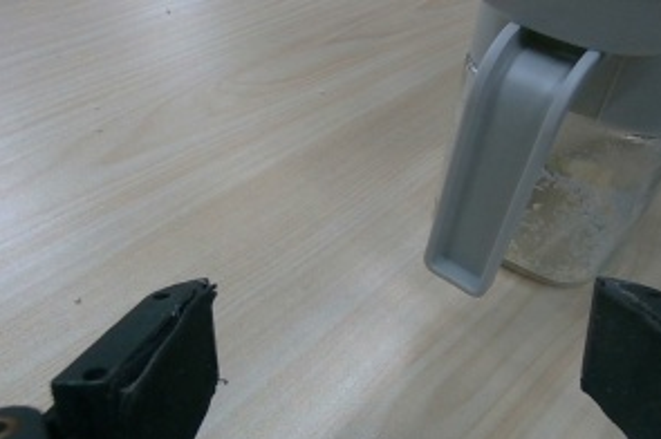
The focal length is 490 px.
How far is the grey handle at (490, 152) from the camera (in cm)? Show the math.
Actual size ~ 2.2 cm
Edge pixels: (457, 136), (538, 175)
Size in pixels = sqrt((538 - 457)**2 + (175 - 136)**2) = 90 px
Distance from the camera = focal length * actual size / size in pixels = 490 * 2.2 / 90 = 12.0 cm
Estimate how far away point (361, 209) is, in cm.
20.1
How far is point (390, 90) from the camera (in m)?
0.266
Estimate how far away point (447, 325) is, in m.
0.166
